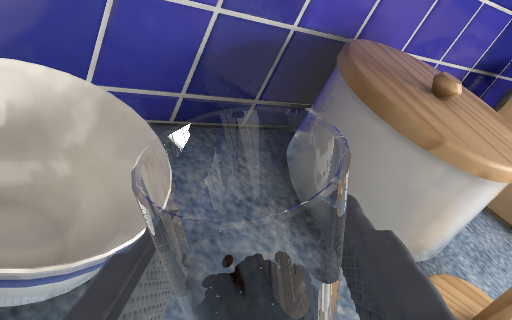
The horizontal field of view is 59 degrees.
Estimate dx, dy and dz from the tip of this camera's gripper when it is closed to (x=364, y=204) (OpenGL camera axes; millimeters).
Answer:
(112, -15, -259)

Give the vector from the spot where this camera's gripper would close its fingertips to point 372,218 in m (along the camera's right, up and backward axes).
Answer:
(0.121, -0.030, -0.262)

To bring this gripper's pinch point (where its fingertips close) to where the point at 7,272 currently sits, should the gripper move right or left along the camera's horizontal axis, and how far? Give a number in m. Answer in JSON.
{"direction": "left", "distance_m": 0.116}

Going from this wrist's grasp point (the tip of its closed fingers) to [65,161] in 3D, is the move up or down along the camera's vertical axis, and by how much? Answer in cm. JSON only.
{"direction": "up", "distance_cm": 2.9}

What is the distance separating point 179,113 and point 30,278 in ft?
1.09

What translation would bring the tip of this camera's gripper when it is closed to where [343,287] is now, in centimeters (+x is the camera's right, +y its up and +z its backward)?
(8.8, -9.8, -24.8)

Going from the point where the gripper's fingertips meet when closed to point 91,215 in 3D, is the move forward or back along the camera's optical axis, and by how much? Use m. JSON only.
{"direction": "forward", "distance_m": 0.146}

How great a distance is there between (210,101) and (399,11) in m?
0.28

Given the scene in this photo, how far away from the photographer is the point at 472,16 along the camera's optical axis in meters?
0.68

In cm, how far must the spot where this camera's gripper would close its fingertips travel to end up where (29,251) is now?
21.0

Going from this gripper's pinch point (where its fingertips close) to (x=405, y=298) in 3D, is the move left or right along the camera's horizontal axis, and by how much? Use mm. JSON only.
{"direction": "right", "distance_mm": 37}

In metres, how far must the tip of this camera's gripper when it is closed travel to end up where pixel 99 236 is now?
0.17

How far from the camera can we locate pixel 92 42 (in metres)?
0.42

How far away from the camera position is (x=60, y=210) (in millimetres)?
360

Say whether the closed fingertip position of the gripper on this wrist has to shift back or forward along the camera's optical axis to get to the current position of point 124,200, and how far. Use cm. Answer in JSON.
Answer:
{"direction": "forward", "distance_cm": 13.7}

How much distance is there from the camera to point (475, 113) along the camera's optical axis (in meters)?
0.52

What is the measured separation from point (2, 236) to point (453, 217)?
0.41 metres

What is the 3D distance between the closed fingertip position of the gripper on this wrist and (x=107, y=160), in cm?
19.7

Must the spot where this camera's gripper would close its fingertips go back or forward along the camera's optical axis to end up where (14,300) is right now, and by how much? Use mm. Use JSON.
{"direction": "forward", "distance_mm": 43}

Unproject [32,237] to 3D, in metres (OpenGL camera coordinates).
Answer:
(-0.168, -0.058, -0.340)
